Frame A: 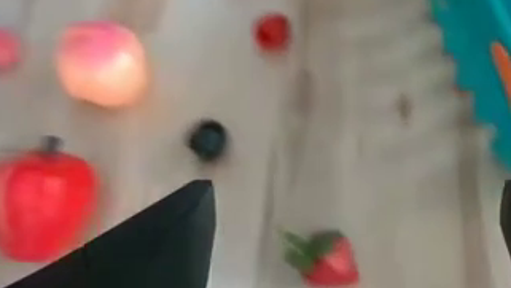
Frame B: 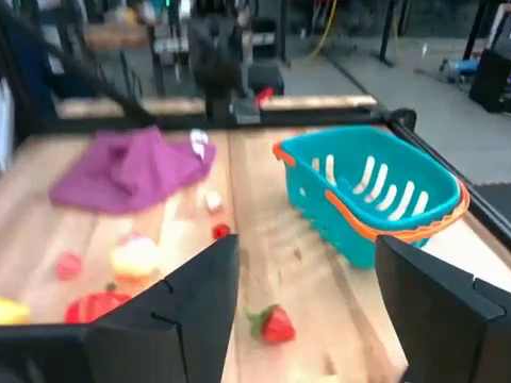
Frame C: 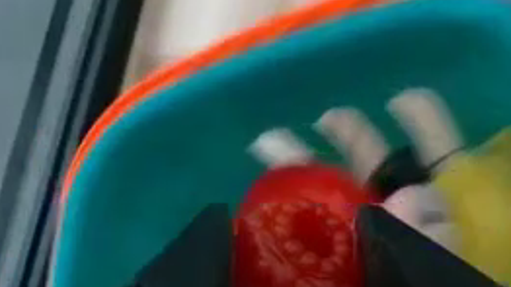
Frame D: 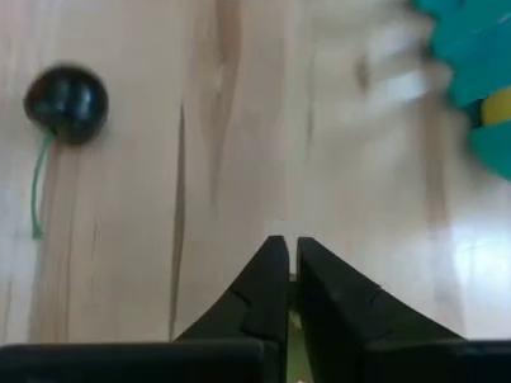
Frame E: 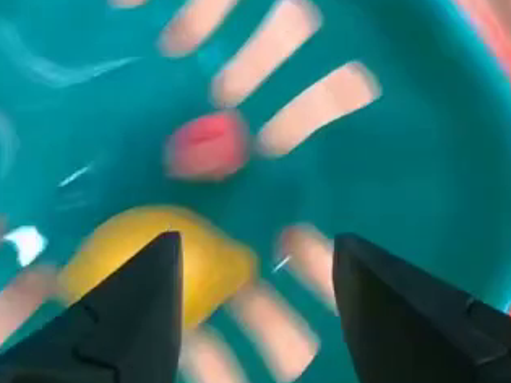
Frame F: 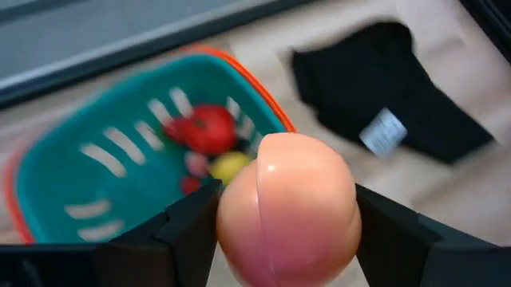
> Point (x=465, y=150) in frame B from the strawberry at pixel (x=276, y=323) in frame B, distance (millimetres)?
Best guess: 2744 millimetres.
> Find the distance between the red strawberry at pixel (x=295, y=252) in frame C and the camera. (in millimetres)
106 millimetres from the camera.
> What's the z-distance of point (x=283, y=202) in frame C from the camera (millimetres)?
Point (x=283, y=202) in frame C sits about 110 millimetres away.
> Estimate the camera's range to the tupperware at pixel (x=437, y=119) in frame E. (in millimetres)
Roughly 135 millimetres from the viewpoint.
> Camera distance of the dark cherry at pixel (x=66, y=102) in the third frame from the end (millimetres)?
Looks like 124 millimetres.
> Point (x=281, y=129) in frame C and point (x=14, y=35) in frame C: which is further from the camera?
Point (x=14, y=35) in frame C is more distant.
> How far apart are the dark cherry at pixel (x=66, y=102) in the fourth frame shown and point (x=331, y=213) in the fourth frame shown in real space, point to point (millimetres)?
Best guess: 110 millimetres.
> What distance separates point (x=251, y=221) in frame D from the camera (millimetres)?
Roughly 162 millimetres from the viewpoint.
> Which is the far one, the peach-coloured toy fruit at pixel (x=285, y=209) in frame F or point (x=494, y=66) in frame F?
Looks like point (x=494, y=66) in frame F.
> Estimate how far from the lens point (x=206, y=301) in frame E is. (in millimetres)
Somewhere near 198 millimetres.
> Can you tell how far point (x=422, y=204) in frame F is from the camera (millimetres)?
It's 354 millimetres away.
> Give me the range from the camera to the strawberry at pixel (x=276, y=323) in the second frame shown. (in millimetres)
Roughly 321 millimetres from the viewpoint.
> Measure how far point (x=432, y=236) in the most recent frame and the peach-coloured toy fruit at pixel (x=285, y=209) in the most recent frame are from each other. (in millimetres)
Roughly 37 millimetres.
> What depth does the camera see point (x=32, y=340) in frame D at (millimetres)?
Looks like 129 millimetres.
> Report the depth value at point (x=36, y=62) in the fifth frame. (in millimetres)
It's about 191 millimetres away.
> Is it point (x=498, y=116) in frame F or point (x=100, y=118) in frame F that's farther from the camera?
It's point (x=498, y=116) in frame F.
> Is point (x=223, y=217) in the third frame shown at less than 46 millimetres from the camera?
nope
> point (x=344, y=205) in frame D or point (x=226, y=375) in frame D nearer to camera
I'd say point (x=226, y=375) in frame D.
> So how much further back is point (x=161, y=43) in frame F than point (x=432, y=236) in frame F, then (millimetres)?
It's 296 millimetres farther away.
